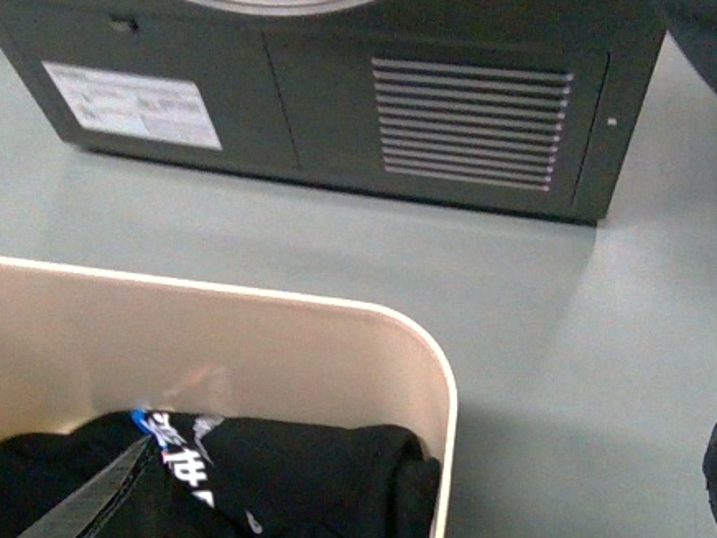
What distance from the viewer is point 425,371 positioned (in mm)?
309

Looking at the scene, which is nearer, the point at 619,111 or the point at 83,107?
the point at 619,111

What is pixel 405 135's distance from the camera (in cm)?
57.5

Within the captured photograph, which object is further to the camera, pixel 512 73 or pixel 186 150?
pixel 186 150

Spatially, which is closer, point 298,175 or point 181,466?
point 181,466

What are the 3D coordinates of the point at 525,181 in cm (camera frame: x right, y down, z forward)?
(14.7, -7.7, 58.0)

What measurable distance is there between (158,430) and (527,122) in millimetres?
364

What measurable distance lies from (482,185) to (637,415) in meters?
0.236

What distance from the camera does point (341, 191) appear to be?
26.56 inches

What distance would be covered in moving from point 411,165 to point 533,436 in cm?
26.1

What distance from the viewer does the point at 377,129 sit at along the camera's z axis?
578 mm

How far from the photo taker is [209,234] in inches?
25.88

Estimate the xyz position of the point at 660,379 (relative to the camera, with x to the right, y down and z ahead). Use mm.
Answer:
(243, 89, 519)

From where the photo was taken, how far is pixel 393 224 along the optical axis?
2.113ft

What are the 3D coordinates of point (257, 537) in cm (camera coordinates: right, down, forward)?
(-6.2, 16.4, 39.4)

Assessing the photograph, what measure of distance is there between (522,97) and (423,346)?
0.965 feet

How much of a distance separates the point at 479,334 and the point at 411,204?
162mm

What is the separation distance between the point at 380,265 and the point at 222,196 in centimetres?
19.0

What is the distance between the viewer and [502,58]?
1.603ft

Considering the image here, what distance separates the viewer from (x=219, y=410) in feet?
1.402

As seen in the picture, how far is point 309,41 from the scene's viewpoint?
1.709 feet
